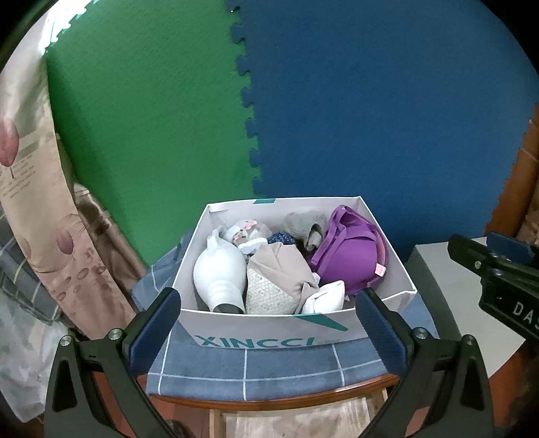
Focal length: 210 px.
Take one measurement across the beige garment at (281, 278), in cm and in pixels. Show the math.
True span ≈ 8.2 cm
Edge pixels: (248, 278), (313, 278)
Apparent span = 313 - 248 = 65 px
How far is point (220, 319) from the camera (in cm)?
20.3
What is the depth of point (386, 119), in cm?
36.8
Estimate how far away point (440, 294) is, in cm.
32.4
